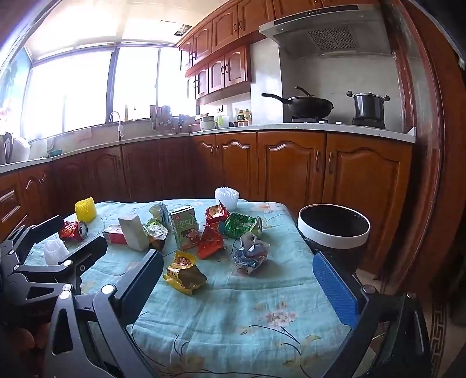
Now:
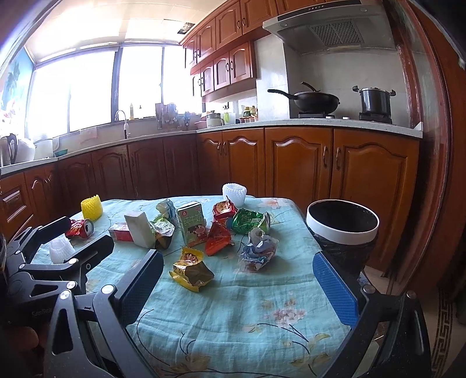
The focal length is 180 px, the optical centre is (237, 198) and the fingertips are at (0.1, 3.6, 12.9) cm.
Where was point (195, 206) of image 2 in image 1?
[188, 211]
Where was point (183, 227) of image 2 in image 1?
[176, 230]
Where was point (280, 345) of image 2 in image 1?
[272, 347]
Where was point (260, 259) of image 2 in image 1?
[252, 263]
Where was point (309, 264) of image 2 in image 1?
[301, 268]
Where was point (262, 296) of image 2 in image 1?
[255, 299]
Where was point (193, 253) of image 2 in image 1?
[186, 257]
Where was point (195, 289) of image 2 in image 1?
[188, 292]
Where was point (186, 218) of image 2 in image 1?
[179, 222]
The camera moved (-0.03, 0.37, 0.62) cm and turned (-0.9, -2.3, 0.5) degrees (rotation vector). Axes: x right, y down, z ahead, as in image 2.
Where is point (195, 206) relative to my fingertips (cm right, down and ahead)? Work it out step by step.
Same point in image 1: (188, 211)
Lens distortion: small
Corrected for the turn = (188, 211) rotated by (0.9, 2.3, -0.5) degrees = (196, 208)
Shift in y = 208 - 206 = 2 px, too small to triangulate
Depth by eye ≈ 34.9 cm
Right of the camera = (x - centre x) * depth / focal length = (195 - 237) * 34.9 / 180 = -8.1 cm
Down from the camera = (y - centre y) * depth / focal length = (206 - 198) * 34.9 / 180 = 1.6 cm
From the fingertips = (right, down, depth) - fingertips = (-8.1, 1.6, 34.9) - (0.1, 3.6, 12.9) = (-8.2, -2.0, 22.0) cm
Between the fingers? no
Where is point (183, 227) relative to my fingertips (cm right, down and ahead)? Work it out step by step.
Same point in image 1: (176, 230)
Lens distortion: small
Corrected for the turn = (176, 230) rotated by (0.9, 2.3, -0.5) degrees = (184, 227)
Shift in x = 184 - 183 = 1 px, too small to triangulate
Depth by eye ≈ 34.5 cm
Right of the camera ≈ -10.7 cm
Down from the camera ≈ 5.7 cm
From the fingertips = (right, down, depth) - fingertips = (-10.7, 5.7, 34.5) - (0.1, 3.6, 12.9) = (-10.8, 2.1, 21.6) cm
Between the fingers? no
